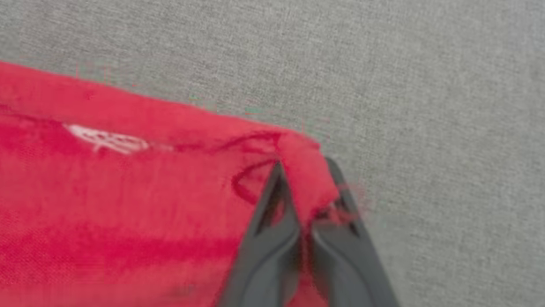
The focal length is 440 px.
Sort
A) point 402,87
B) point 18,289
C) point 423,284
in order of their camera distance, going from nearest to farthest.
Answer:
1. point 18,289
2. point 423,284
3. point 402,87

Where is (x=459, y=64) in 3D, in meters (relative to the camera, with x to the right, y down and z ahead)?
(0.100, -0.047, 0.223)

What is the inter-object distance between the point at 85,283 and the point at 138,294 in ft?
0.067

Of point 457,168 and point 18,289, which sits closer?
point 18,289

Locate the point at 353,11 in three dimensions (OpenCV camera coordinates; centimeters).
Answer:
(4.3, -7.6, 22.5)

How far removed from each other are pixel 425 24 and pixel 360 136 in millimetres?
79

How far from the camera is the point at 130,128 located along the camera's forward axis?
0.611 feet

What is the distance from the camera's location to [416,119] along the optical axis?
8.27 inches

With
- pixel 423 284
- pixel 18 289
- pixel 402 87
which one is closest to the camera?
pixel 18 289

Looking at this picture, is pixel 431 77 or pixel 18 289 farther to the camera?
pixel 431 77

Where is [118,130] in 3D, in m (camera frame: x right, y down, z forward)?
(-0.064, -0.010, 0.186)

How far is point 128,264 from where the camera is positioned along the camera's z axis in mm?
173

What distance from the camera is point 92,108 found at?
0.619ft

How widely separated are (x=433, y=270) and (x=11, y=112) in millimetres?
193

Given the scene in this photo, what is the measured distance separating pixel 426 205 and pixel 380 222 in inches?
0.96

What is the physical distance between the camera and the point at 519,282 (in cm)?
19.4

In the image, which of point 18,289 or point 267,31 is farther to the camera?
point 267,31

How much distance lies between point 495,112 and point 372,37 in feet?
0.246

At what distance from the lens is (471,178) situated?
204 mm

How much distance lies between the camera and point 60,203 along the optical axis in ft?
0.581

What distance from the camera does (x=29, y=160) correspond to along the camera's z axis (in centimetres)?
18.0

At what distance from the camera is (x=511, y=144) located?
8.38 inches

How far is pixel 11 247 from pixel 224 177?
0.085 m
